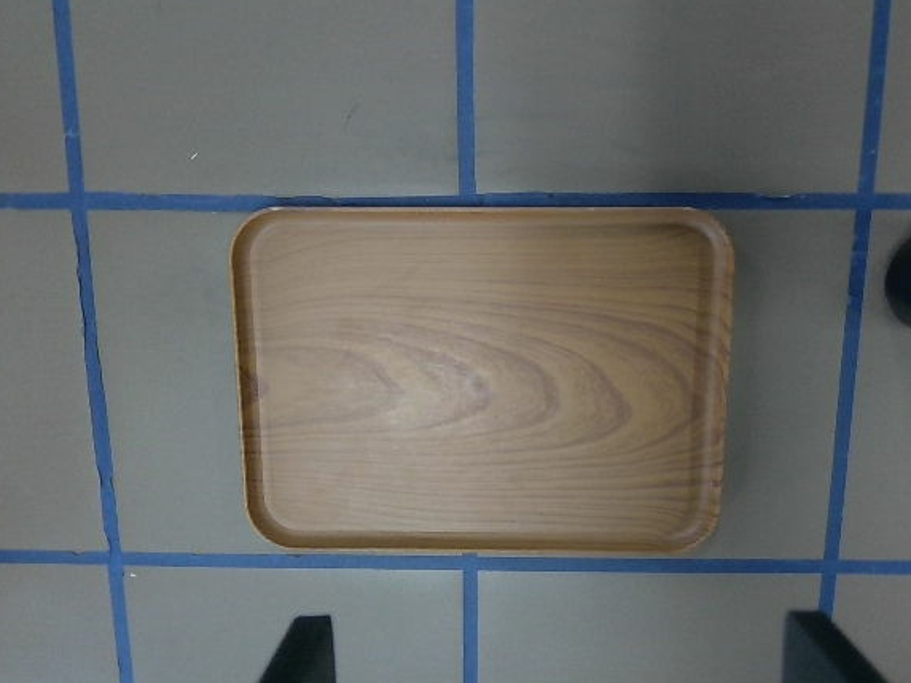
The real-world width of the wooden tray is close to 31.0 cm.
